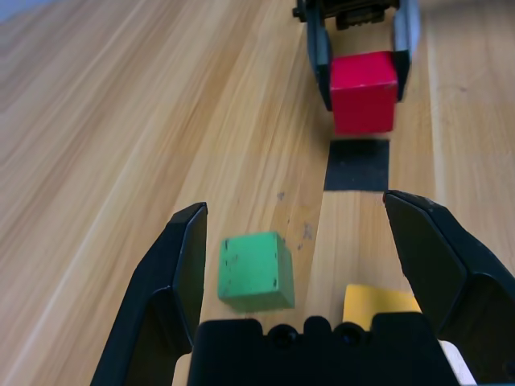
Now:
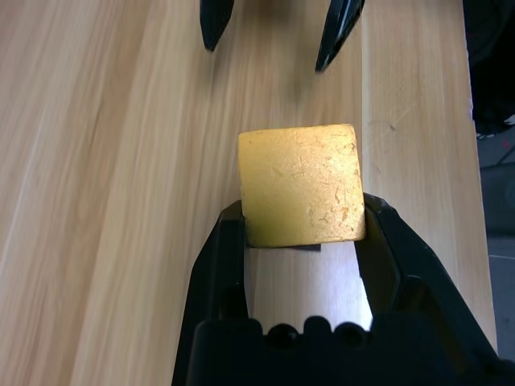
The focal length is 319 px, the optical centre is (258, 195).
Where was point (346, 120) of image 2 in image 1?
[413, 89]
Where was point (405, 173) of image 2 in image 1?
[481, 122]
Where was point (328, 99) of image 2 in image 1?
hidden
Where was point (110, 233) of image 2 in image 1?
[190, 187]
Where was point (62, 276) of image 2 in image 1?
[144, 220]
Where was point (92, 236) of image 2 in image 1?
[174, 189]
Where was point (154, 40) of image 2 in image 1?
[246, 58]
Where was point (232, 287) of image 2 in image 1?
on the gripper
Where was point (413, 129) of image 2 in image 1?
[486, 88]
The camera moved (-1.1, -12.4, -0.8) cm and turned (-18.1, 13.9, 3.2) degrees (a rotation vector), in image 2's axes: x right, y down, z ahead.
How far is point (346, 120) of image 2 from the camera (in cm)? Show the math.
In image 1: (413, 89)
Lens distortion: small
With the camera's turn undone = (413, 89) rotated by (18.1, -13.9, -3.2) degrees = (334, -32)
Parallax in y = -32 - 120 = -152 px
Pixels from centre = -32 - 195 = -227 px
Depth = (focal length * move down - pixels from centre * move ahead) / parallax = (319 * (-12.4) - (-227) * (-0.8)) / (-152) = (-3955.6 - 181.6) / (-152) = -4137.2 / (-152) = 27.2 cm
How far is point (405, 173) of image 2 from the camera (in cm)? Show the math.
In image 1: (481, 122)
Lens distortion: small
With the camera's turn undone = (481, 122) rotated by (18.1, -13.9, -3.2) degrees = (394, 11)
Parallax in y = 11 - 173 = -162 px
Pixels from centre = 11 - 195 = -184 px
Depth = (focal length * move down - pixels from centre * move ahead) / parallax = (319 * (-12.4) - (-184) * (-0.8)) / (-162) = (-3955.6 - 147.2) / (-162) = -4102.8 / (-162) = 25.3 cm
